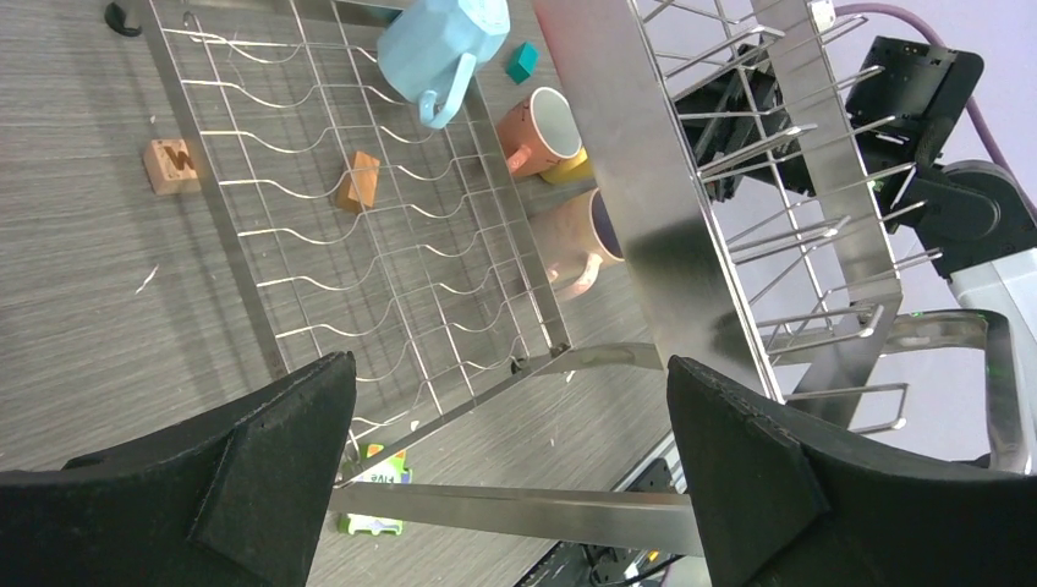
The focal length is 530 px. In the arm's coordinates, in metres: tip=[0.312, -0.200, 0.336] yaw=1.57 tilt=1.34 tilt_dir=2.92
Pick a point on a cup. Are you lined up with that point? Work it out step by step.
Cup: at (535, 137)
Where the gripper would land if it went straight down: (202, 445)
Error right in the picture: about 0.224 m
Error up in the picture: about 0.318 m
Picture right, in the arm's axes = (cos(yaw), sin(yaw)) = (cos(1.57), sin(1.57)) = (0.001, 1.000)
Picture up, in the arm's axes = (-sin(yaw), cos(yaw)) = (-1.000, 0.001)
Move = error right * picture right + error up * picture up = 0.224 * (0.001, 1.000) + 0.318 * (-1.000, 0.001) = (-0.318, 0.224) m
New position = tip + move = (0.312, -0.200) + (-0.318, 0.224) = (-0.006, 0.024) m
Length of the move = sqrt((-0.318)^2 + 0.224^2) = 0.389 m
Lined up (within 0.02 m)? 0.389 >= 0.02, so no
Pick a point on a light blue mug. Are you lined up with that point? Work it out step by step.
Light blue mug: at (444, 37)
Where the gripper would land if it went straight down: (202, 445)
Error right in the picture: about 0.083 m
Error up in the picture: about 0.326 m
Picture right, in the arm's axes = (cos(yaw), sin(yaw)) = (cos(1.57), sin(1.57)) = (0.001, 1.000)
Picture up, in the arm's axes = (-sin(yaw), cos(yaw)) = (-1.000, 0.001)
Move = error right * picture right + error up * picture up = 0.083 * (0.001, 1.000) + 0.326 * (-1.000, 0.001) = (-0.326, 0.083) m
New position = tip + move = (0.312, -0.200) + (-0.326, 0.083) = (-0.014, -0.117) m
Length of the move = sqrt((-0.326)^2 + 0.083^2) = 0.336 m
Lined up (within 0.02 m)? 0.336 >= 0.02, so no
